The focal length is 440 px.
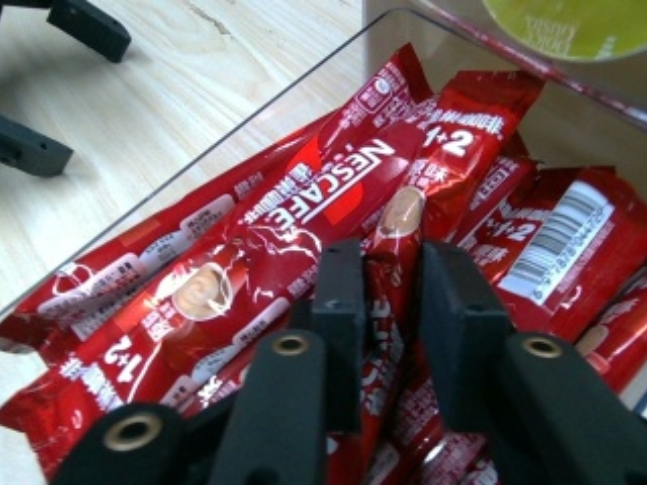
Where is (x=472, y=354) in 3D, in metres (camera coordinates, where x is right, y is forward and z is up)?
(0.023, 0.066, -0.017)

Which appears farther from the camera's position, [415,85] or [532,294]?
[415,85]

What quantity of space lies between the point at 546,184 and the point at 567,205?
11 millimetres

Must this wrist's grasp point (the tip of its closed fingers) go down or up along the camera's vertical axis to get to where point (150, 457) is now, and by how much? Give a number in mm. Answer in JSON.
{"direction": "down", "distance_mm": 18}

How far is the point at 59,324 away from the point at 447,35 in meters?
0.13

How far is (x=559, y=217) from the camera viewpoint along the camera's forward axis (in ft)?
0.33

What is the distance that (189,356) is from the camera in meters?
0.10

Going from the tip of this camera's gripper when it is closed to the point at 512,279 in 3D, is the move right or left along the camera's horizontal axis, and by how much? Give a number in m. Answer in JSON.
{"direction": "right", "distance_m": 0.028}

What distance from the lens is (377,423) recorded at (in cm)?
8.0

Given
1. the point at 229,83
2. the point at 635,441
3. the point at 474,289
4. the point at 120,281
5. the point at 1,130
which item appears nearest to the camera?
the point at 635,441

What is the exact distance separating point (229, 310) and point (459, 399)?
5.9 centimetres

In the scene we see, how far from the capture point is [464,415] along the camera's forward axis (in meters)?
0.07

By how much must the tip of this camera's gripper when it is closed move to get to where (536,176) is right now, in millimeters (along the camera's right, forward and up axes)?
(43, 3, 24)

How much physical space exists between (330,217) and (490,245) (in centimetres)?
4.2

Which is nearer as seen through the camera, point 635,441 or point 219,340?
point 635,441

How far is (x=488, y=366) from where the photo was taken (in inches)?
2.62

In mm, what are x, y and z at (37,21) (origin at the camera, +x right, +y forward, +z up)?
(-202, 321, 157)

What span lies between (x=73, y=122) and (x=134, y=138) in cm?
4.2

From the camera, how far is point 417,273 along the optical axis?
0.09m

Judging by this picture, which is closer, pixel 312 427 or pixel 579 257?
pixel 312 427

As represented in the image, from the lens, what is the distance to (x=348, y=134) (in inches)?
5.17

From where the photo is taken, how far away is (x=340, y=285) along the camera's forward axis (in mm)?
76

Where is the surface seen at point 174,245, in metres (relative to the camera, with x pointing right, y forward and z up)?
(-0.040, 0.121, -0.001)

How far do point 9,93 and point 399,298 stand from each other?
0.975 ft

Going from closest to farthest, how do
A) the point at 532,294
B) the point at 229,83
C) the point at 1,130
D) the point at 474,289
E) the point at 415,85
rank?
1. the point at 474,289
2. the point at 532,294
3. the point at 415,85
4. the point at 1,130
5. the point at 229,83

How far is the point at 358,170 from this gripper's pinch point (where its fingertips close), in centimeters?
2.8

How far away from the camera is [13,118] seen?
10.29 inches
